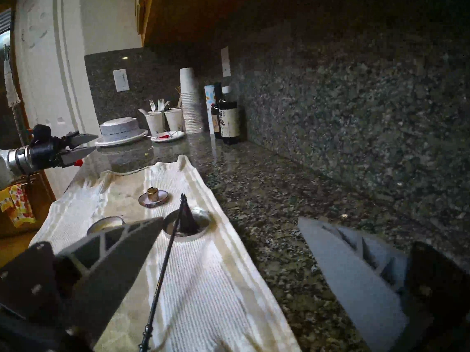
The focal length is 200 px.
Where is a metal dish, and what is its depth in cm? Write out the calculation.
Pixel: (115, 219)
Edge pixels: (88, 228), (122, 218)
Size in the image = √((122 − 88)² + (228 − 218)²) = 35 px
Physical size ≈ 5.6 cm
Distance = focal length × physical size ÷ size in the image = 200 × 5.6 ÷ 35 = 32.0 cm
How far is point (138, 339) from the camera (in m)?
0.171
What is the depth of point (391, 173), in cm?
31.2
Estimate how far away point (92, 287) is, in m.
0.057
